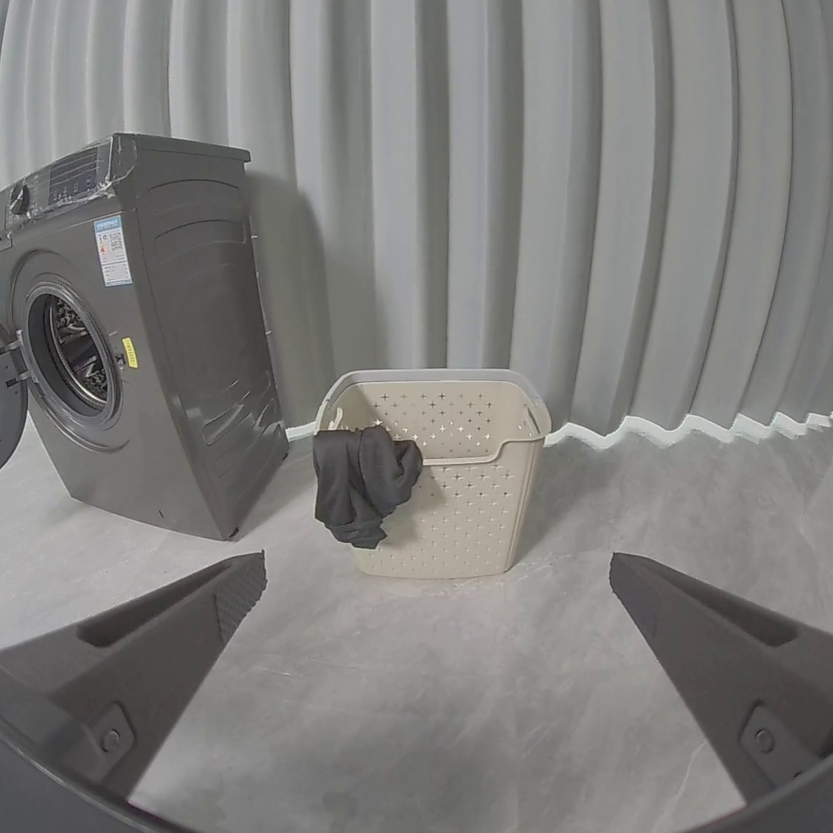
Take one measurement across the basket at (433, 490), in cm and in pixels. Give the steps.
Real size ≈ 42.8 cm
Opposite edges: (433, 370), (433, 578)
Size in the image = 578 − 370 = 208 px
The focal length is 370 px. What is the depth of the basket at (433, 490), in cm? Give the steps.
Depth = focal length × real size / size in the image = 370 × 42.8 / 208 = 76.1 cm
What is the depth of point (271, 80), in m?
0.797
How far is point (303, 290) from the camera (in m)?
1.070
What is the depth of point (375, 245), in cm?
102.3
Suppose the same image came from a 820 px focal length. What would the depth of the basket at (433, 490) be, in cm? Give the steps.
Depth = focal length × real size / size in the image = 820 × 42.8 / 208 = 168.7 cm
